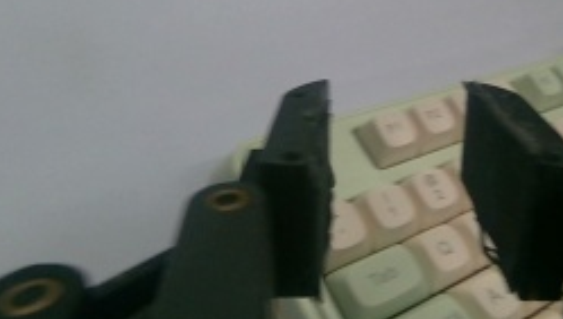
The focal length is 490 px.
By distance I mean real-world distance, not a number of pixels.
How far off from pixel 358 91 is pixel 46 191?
142mm

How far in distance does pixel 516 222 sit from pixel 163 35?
218 mm

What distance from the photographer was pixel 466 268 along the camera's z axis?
0.149m

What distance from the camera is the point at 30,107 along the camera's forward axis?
0.711 ft

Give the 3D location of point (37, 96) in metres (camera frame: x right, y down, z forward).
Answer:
(-0.102, -0.027, 0.221)

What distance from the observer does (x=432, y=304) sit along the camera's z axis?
0.140 m

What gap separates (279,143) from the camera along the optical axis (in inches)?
3.34

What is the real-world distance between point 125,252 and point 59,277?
0.114 metres

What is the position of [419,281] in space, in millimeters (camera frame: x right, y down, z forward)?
(40, 35, 142)

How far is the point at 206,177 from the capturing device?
202 millimetres

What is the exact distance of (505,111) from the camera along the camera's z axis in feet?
0.296

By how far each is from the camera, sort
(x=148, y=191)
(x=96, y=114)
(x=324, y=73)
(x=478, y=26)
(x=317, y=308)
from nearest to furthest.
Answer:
(x=317, y=308) → (x=148, y=191) → (x=96, y=114) → (x=324, y=73) → (x=478, y=26)

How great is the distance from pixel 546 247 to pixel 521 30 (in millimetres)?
272

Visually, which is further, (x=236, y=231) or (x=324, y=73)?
(x=324, y=73)

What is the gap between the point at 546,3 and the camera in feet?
1.089

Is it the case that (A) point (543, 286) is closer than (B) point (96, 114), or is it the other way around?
(A) point (543, 286)

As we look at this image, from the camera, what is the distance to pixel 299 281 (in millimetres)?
85

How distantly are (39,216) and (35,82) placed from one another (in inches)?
2.82

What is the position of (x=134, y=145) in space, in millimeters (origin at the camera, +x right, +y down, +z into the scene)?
(-58, -6, 208)

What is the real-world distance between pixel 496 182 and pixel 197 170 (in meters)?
0.135

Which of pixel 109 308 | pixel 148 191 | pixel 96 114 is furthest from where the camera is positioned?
pixel 96 114

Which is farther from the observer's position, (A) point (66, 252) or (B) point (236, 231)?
(A) point (66, 252)

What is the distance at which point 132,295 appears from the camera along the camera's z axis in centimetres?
7.1
